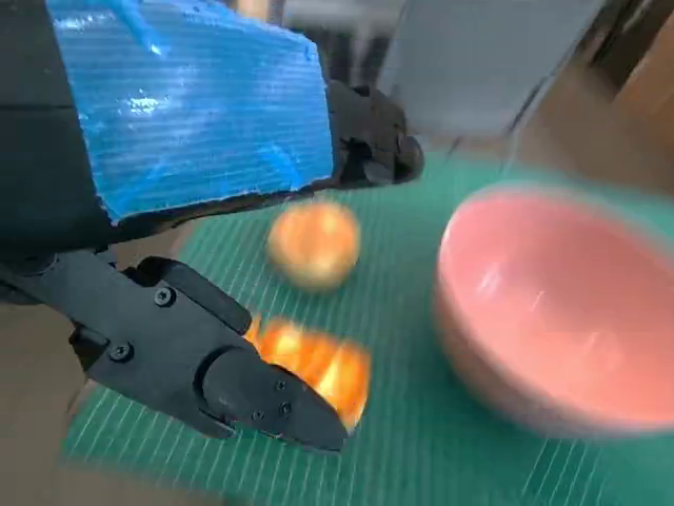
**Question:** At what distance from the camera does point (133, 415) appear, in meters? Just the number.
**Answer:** 0.267

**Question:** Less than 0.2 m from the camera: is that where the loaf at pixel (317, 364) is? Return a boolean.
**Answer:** false

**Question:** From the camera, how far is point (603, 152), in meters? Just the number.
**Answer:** 1.680

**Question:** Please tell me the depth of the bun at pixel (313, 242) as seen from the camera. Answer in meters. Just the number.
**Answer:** 0.331

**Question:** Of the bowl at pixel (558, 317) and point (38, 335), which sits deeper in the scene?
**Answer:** bowl at pixel (558, 317)

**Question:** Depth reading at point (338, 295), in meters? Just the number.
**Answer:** 0.352

